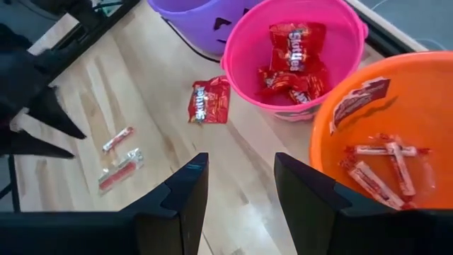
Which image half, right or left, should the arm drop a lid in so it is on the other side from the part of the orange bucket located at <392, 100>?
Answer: left
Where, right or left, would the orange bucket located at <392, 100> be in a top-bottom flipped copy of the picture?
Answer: right
